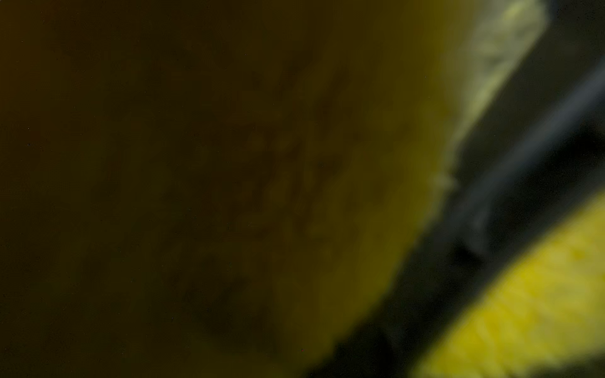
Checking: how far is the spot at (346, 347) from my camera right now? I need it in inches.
Approximately 3.2 in
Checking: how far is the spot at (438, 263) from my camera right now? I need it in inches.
Approximately 3.0 in
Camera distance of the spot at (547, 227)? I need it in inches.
Approximately 2.6 in
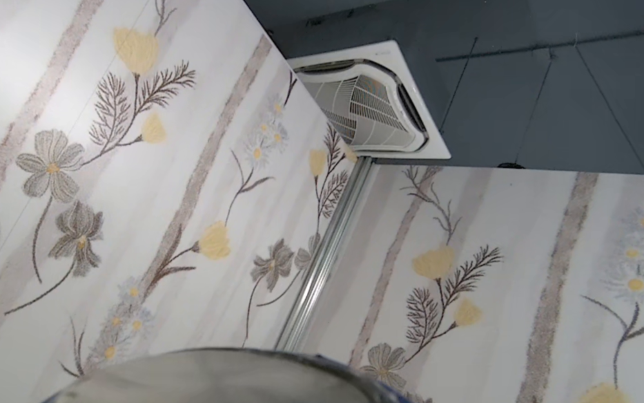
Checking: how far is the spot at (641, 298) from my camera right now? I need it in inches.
Approximately 31.9 in
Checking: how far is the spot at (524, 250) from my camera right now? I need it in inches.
Approximately 36.4 in
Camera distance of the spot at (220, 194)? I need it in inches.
Approximately 34.0 in
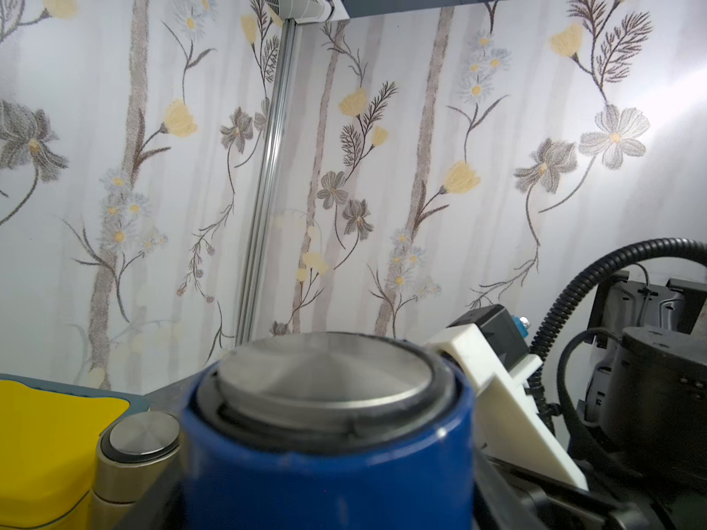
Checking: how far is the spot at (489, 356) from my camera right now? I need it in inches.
Approximately 6.5 in
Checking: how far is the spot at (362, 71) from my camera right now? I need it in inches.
Approximately 31.7 in
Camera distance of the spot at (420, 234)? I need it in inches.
Approximately 30.2 in
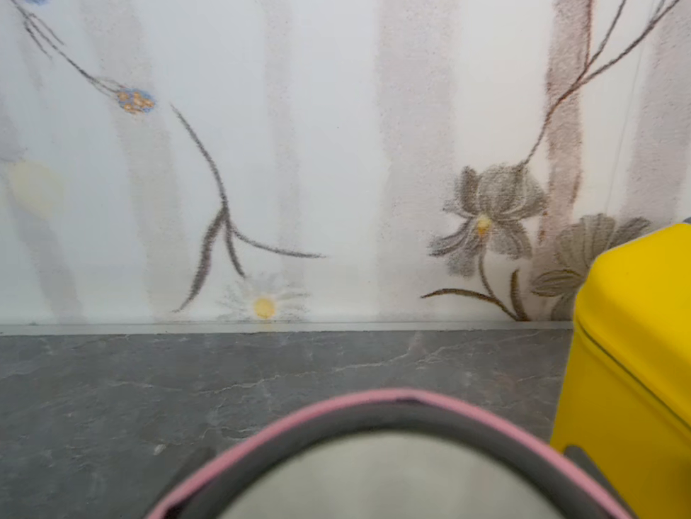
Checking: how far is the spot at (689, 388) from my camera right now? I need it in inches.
Approximately 6.2 in
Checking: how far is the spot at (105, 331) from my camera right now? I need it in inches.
Approximately 15.7 in
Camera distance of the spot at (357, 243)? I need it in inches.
Approximately 14.9 in
